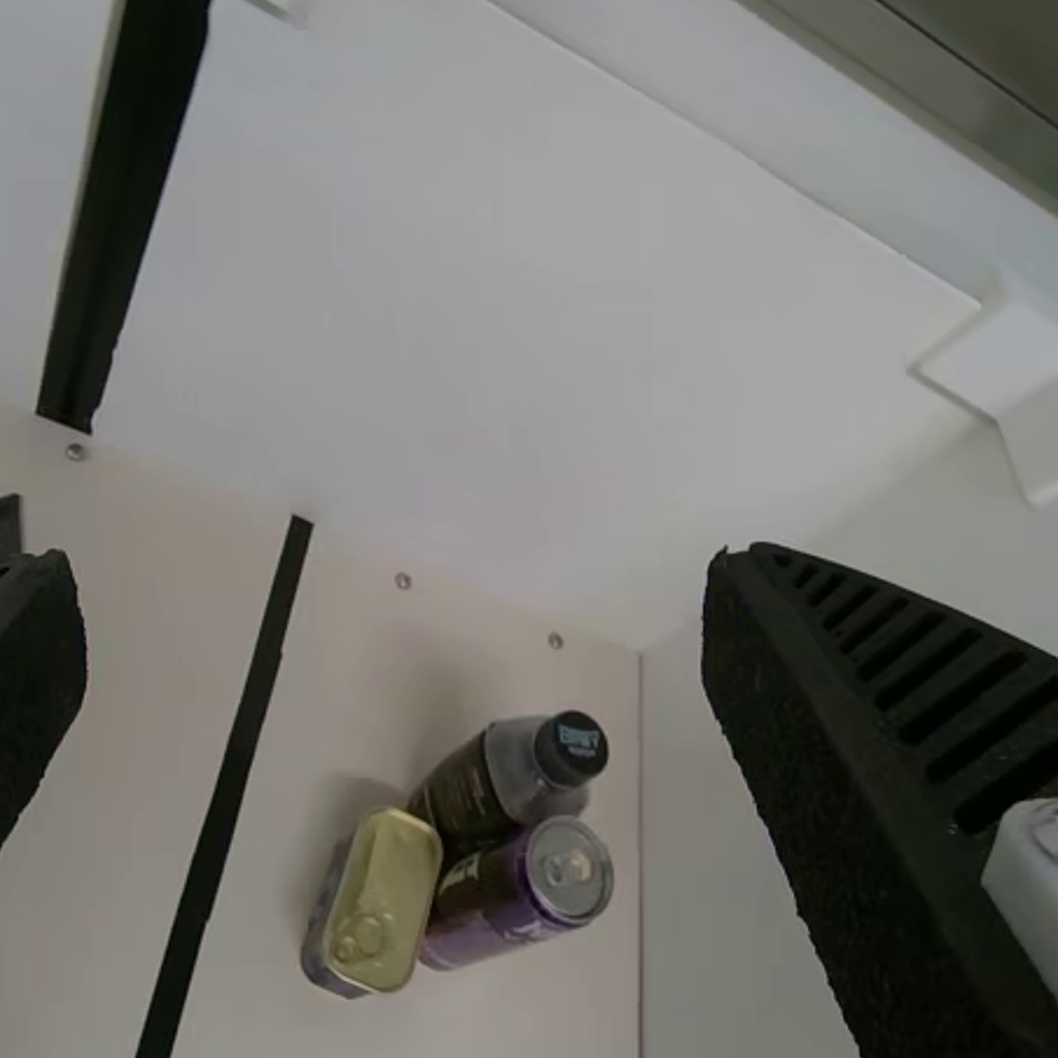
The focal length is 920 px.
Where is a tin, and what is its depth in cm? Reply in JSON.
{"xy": [377, 905], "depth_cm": 52.8}
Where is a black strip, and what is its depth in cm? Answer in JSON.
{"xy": [237, 774], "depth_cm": 57.7}
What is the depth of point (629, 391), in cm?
57.1
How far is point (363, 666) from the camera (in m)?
0.66
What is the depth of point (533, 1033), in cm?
57.8
